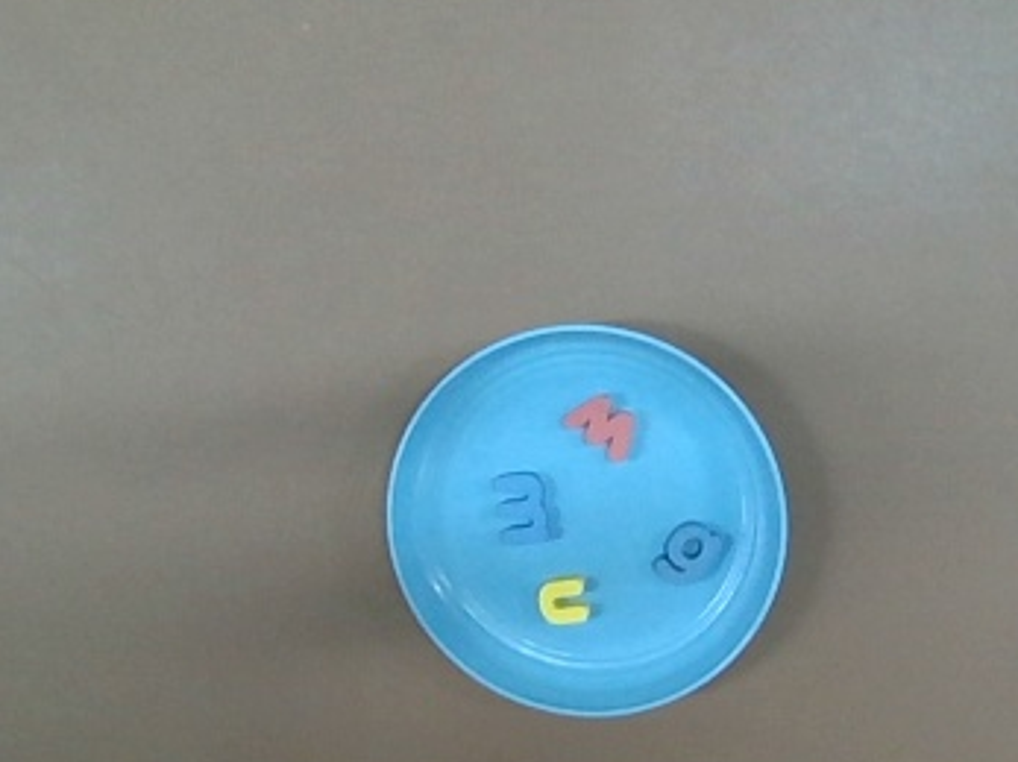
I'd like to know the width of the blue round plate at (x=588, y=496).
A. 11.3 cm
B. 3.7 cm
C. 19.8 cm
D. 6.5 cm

C

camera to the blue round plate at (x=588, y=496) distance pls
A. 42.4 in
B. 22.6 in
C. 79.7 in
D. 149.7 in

B

